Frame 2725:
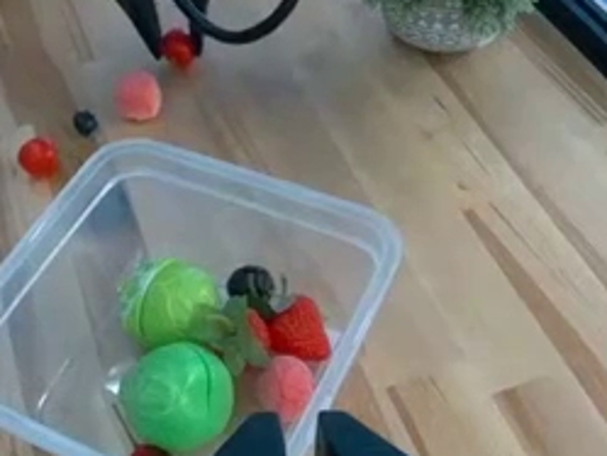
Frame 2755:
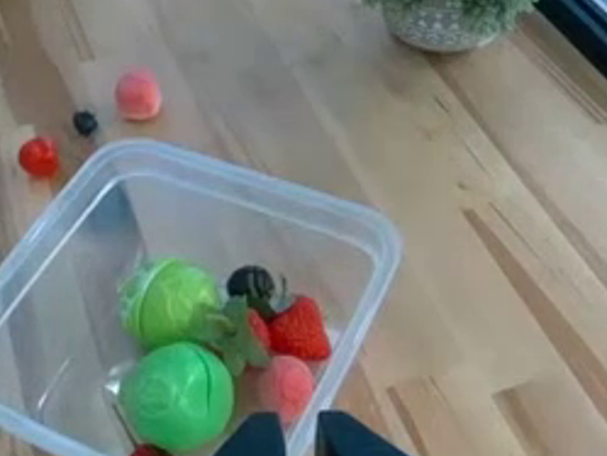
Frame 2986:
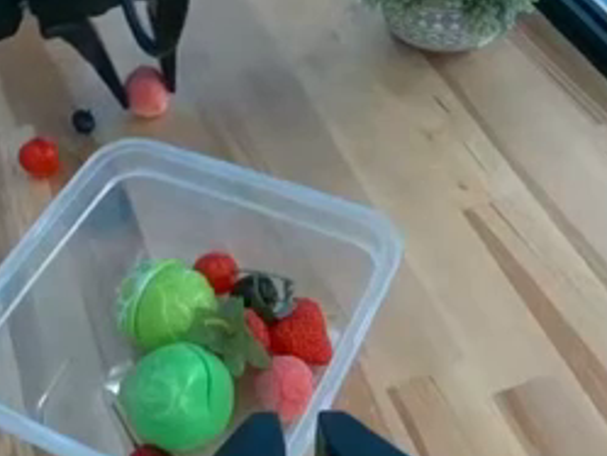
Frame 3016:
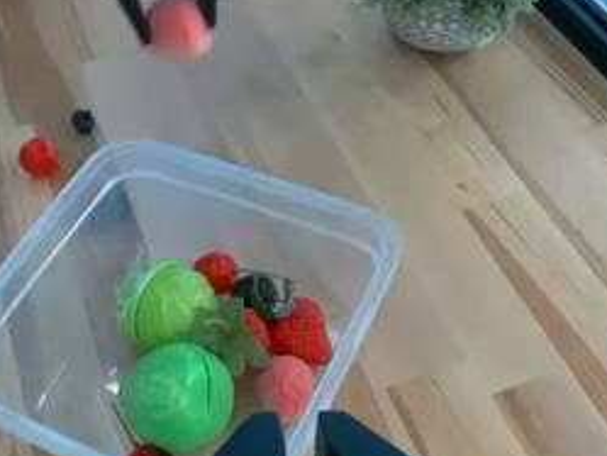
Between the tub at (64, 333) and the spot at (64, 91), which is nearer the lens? tub at (64, 333)
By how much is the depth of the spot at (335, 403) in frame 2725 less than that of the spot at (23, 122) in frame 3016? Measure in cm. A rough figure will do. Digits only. 15
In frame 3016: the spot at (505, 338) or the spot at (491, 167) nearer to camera spot at (505, 338)
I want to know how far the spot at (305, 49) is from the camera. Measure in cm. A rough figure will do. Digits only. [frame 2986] 60
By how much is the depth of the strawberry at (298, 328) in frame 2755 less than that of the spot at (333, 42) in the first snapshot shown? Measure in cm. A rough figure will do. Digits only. 19
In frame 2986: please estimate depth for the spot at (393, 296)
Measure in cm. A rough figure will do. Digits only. 45
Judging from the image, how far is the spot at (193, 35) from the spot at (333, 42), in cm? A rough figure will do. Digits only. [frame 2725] 10
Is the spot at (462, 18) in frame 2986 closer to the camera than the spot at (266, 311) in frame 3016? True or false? False
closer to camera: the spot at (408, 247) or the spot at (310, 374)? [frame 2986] spot at (310, 374)
